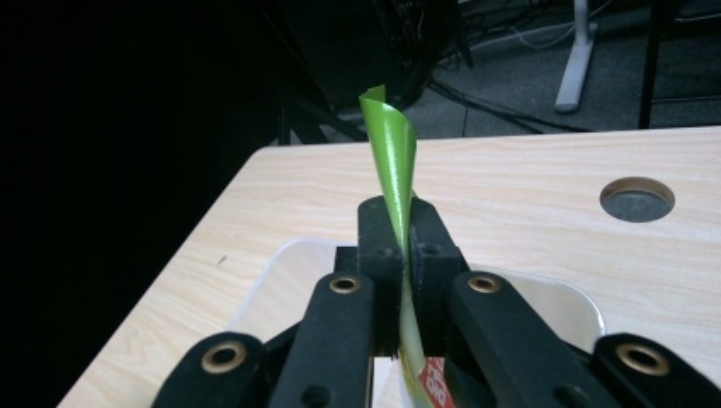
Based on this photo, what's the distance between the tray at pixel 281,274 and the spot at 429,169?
roughly 22.0 cm
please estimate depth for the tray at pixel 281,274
roughly 31.2 cm
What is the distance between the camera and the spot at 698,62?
roughly 121.2 cm
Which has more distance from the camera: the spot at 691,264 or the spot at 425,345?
the spot at 691,264
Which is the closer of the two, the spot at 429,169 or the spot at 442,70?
the spot at 429,169
